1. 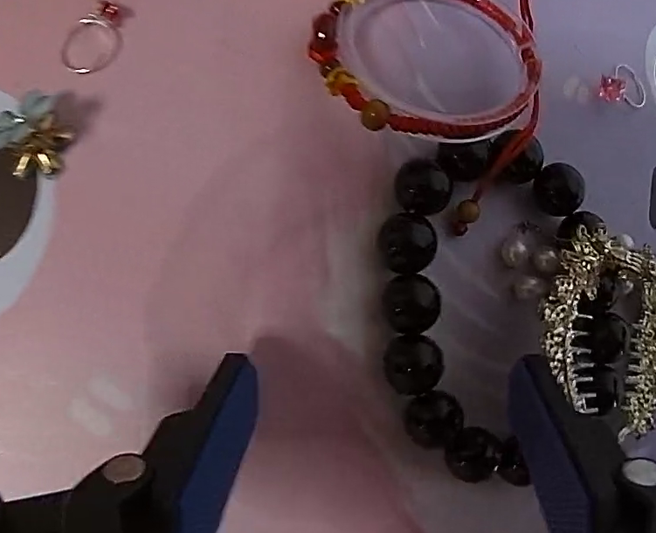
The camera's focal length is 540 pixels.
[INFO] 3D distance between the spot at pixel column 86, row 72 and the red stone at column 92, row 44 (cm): 0.9
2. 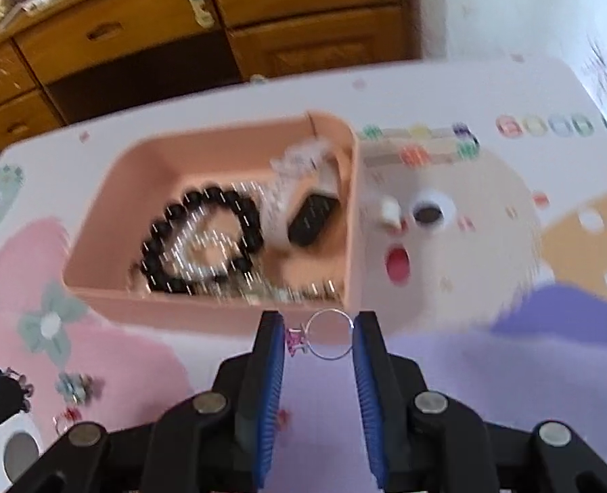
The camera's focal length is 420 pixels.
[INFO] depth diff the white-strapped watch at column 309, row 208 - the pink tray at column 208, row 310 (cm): 5.7
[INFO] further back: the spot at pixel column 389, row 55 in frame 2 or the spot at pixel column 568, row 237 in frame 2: spot at pixel column 389, row 55 in frame 2
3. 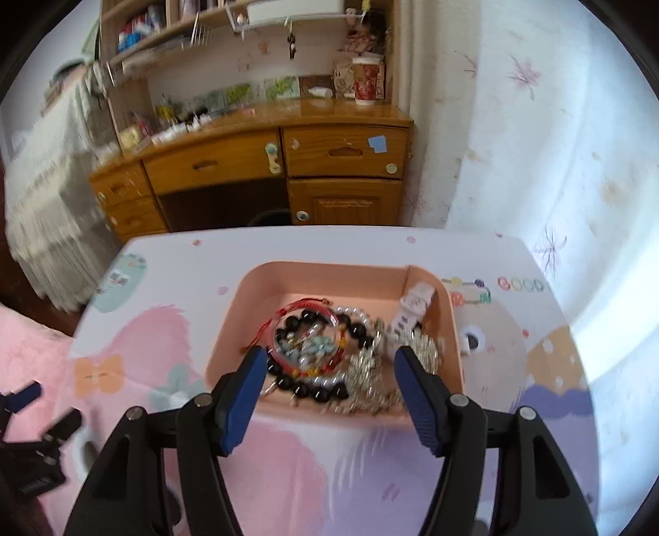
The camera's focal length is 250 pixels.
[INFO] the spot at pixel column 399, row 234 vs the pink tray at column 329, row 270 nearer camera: pink tray at column 329, row 270
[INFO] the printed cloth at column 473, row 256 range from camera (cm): 28.7
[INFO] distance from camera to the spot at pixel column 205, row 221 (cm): 102.7
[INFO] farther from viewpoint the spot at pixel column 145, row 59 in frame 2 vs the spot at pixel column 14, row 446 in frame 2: spot at pixel column 145, row 59 in frame 2
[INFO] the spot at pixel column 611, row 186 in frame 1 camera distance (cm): 15.5
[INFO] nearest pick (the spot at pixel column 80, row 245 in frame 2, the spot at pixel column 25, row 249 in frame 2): spot at pixel column 80, row 245 in frame 2
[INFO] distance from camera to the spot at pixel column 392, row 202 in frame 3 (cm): 72.1
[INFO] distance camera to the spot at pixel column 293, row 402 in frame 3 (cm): 18.0
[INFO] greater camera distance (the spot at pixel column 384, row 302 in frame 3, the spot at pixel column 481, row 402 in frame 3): spot at pixel column 384, row 302 in frame 3
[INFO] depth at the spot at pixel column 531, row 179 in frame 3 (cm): 25.8
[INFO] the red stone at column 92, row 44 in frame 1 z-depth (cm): 13.4
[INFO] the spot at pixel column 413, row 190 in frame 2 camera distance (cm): 26.0
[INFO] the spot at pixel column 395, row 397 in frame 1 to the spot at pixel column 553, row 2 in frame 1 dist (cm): 14.1
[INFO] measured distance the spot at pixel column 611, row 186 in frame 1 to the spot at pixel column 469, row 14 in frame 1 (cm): 7.2
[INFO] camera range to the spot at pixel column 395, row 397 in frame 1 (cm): 13.8
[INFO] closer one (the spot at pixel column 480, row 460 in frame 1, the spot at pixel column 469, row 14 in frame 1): spot at pixel column 480, row 460 in frame 1
